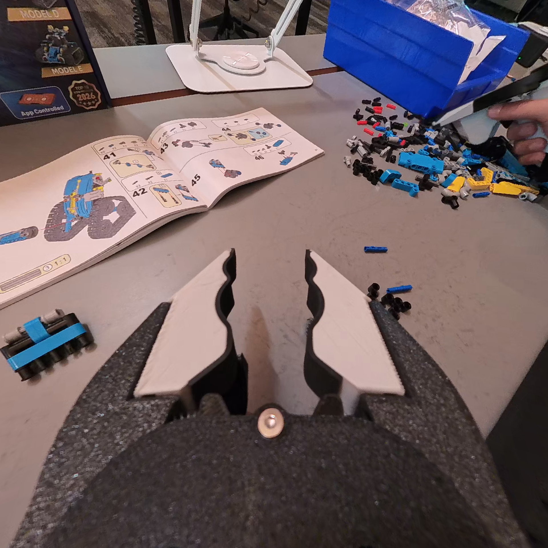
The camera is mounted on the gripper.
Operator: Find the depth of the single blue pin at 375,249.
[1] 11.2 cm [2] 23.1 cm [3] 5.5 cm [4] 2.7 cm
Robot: [2]
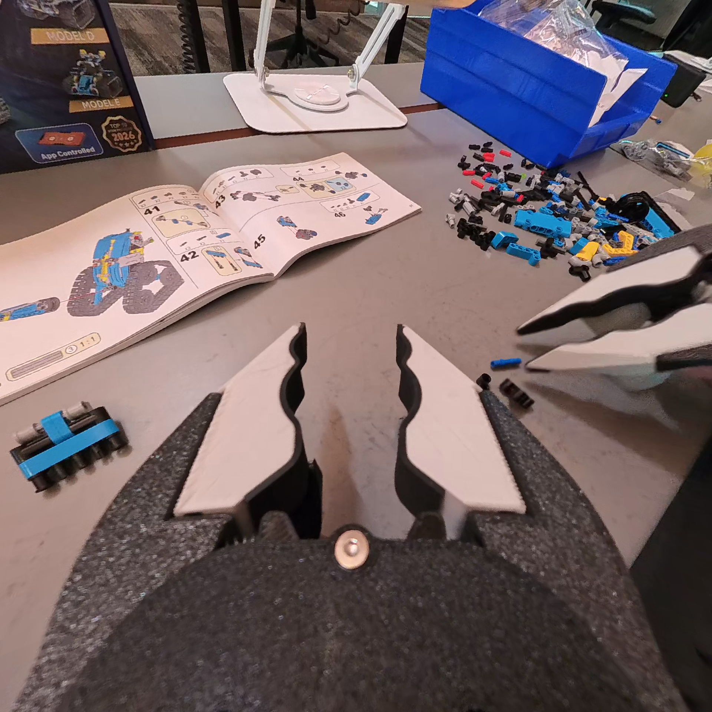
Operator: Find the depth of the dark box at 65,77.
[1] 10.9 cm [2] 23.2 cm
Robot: [2]
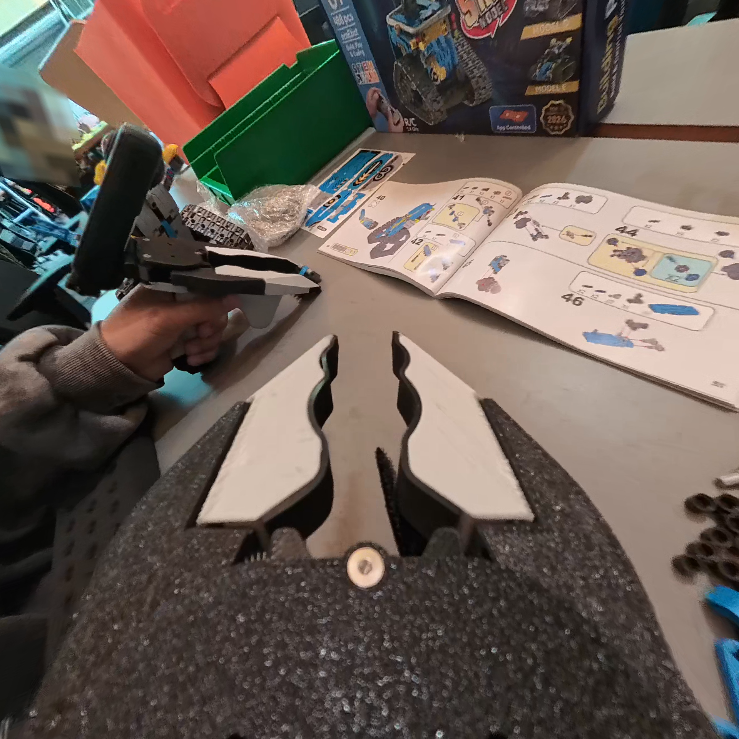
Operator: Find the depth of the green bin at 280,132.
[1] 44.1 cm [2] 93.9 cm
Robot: [1]
